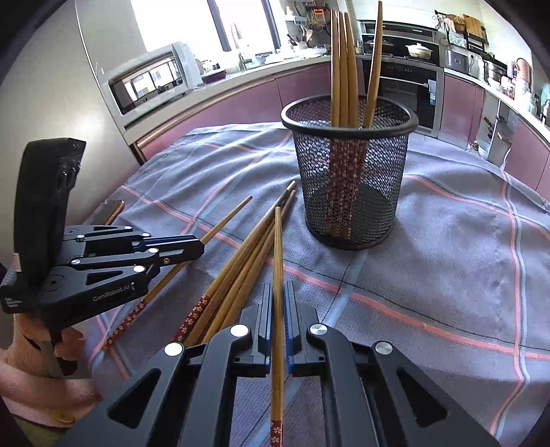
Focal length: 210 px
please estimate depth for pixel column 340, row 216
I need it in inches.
Looks like 5.6 in.
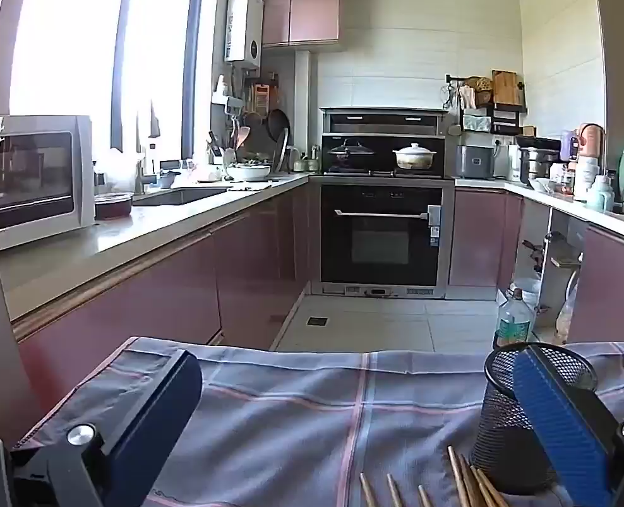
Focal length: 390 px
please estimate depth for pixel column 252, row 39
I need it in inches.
Looks like 93.4 in.
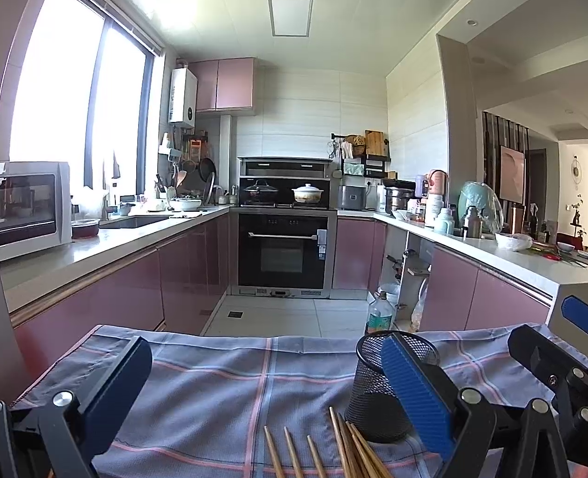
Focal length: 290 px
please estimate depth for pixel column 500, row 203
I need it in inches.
Looks like 118.6 in.
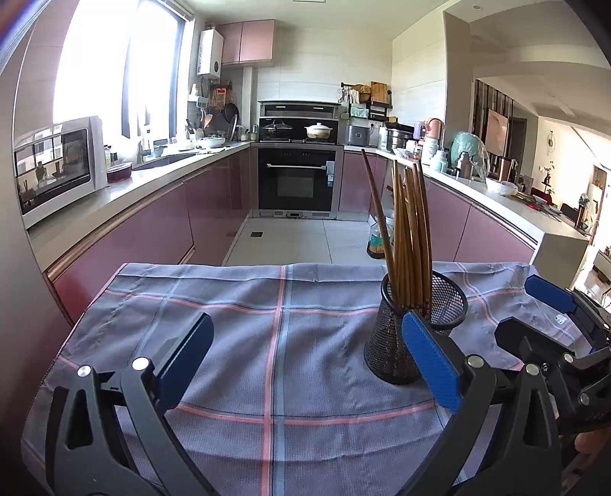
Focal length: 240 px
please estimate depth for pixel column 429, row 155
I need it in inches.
Looks like 59.6 in.
